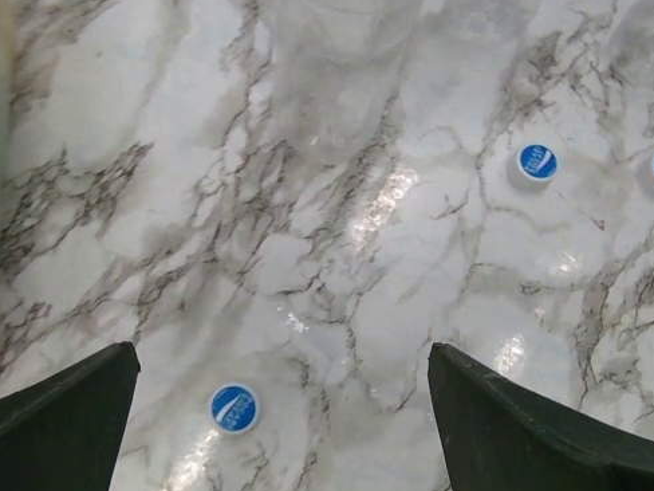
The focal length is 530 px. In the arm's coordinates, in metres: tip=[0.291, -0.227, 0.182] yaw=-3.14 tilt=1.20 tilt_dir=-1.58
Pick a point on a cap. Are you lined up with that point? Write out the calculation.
Cap: at (532, 169)
Where the gripper would land if it went straight down: (286, 413)
Offset right in the picture ≈ 0.157 m
Offset up in the picture ≈ 0.151 m
Picture right, in the arm's axes = (cos(yaw), sin(yaw)) = (cos(-3.14), sin(-3.14)) = (-1.000, -0.002)
Picture up, in the arm's axes = (-sin(yaw), cos(yaw)) = (0.002, -1.000)
Move = offset right × picture right + offset up × picture up = 0.157 × (-1.000, -0.002) + 0.151 × (0.002, -1.000) = (-0.157, -0.151) m
Target = tip + move = (0.291, -0.227) + (-0.157, -0.151) = (0.134, -0.378) m
Distance to move = √((-0.157)² + (-0.151)²) = 0.218 m
Lined up (within 0.02 m)? 0.218 ≥ 0.02, so no
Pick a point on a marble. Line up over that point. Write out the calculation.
Marble: at (169, 230)
Where the gripper would land if it went straight down: (286, 413)
Offset right in the picture ≈ -0.075 m
Offset up in the picture ≈ 0.112 m
Picture right, in the arm's axes = (cos(yaw), sin(yaw)) = (cos(-3.14), sin(-3.14)) = (-1.000, -0.002)
Picture up, in the arm's axes = (-sin(yaw), cos(yaw)) = (0.002, -1.000)
Move = offset right × picture right + offset up × picture up = -0.075 × (-1.000, -0.002) + 0.112 × (0.002, -1.000) = (0.075, -0.112) m
Target = tip + move = (0.291, -0.227) + (0.075, -0.112) = (0.366, -0.339) m
Distance to move = √(0.075² + (-0.112)²) = 0.135 m
Lined up before the move (within 0.02 m)? 0.135 ≥ 0.02, so no
